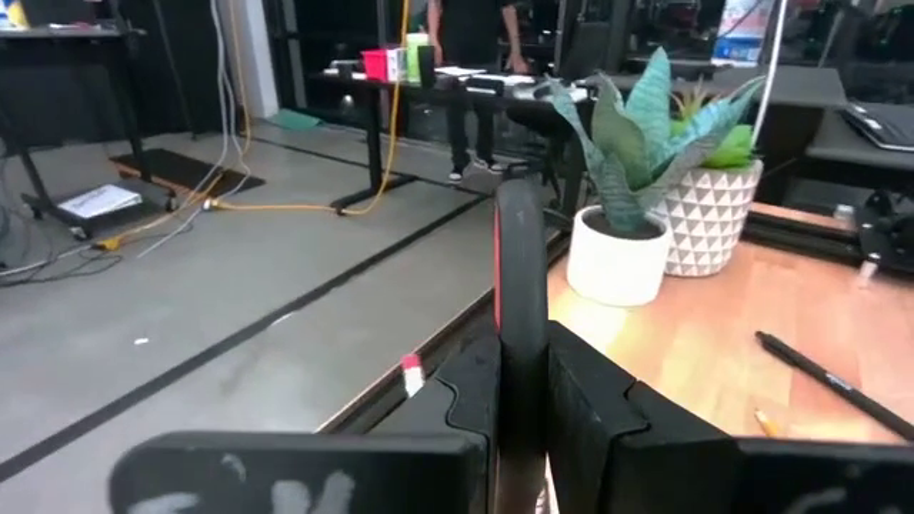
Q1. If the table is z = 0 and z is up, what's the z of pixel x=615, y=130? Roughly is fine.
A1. 17 cm

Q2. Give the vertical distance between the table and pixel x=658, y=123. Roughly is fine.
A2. 16 cm

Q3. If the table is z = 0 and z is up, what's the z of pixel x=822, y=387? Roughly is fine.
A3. 0 cm

